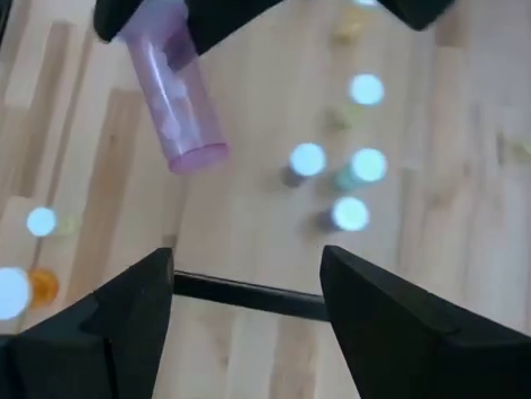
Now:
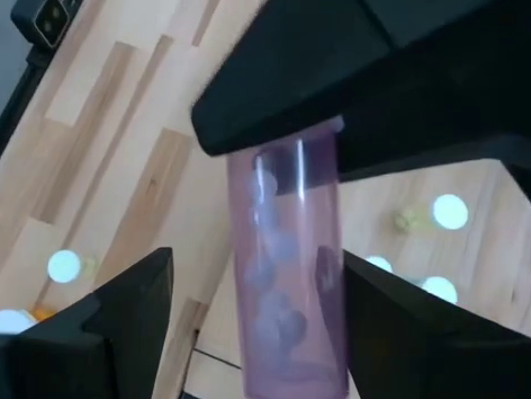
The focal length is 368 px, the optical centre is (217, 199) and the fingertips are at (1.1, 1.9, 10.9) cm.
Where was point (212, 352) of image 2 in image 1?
[185, 270]
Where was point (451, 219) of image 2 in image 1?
[369, 95]
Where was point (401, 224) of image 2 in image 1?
[340, 120]
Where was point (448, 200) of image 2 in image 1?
[364, 81]
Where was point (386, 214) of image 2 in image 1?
[323, 113]
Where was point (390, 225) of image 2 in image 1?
[330, 123]
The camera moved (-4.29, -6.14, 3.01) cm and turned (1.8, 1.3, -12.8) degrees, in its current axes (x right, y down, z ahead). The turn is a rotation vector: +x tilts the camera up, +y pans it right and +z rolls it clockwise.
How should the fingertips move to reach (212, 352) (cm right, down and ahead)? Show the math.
In image 1: (185, 270)
Lens distortion: small
With the camera's turn undone = (185, 270) rotated by (-1.8, -1.3, 12.8) degrees = (160, 272)
Parallax in y = 272 - 352 = -80 px
Pixels from centre = 272 - 199 = 73 px
Depth = (focal length × move down - pixels from centre × move ahead) / parallax = (368 × (-6.14) - 73 × 3.01) / (-80) = (-2259.52 - 219.73) / (-80) = -2479.25 / (-80) = 31.0 cm
Right of the camera = (x - centre x) × depth / focal length = (212 - 217) × 31.0 / 368 = -0.4 cm
Down from the camera = (y - centre y) × depth / focal length = (352 - 199) × 31.0 / 368 = 12.9 cm
From the fingertips = (right, down, depth) - fingertips = (-0.4, 12.9, 31.0) - (1.1, 1.9, 10.9) = (-1.5, 11.0, 20.1) cm
Between the fingers? no
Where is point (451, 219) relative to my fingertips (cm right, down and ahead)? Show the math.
In image 1: (369, 95)
Lens distortion: small
With the camera's turn undone = (369, 95) rotated by (-1.8, -1.3, 12.8) degrees = (376, 143)
Parallax in y = 143 - 219 = -76 px
Pixels from centre = 143 - 199 = -56 px
Depth = (focal length × move down - pixels from centre × move ahead) / parallax = (368 × (-6.14) - (-56) × 3.01) / (-76) = (-2259.52 - (-168.56)) / (-76) = -2090.96 / (-76) = 27.5 cm
Right of the camera ≈ 17.7 cm
Down from the camera ≈ 1.5 cm
From the fingertips = (right, down, depth) - fingertips = (17.7, 1.5, 27.5) - (1.1, 1.9, 10.9) = (16.6, -0.4, 16.6) cm
Between the fingers? no
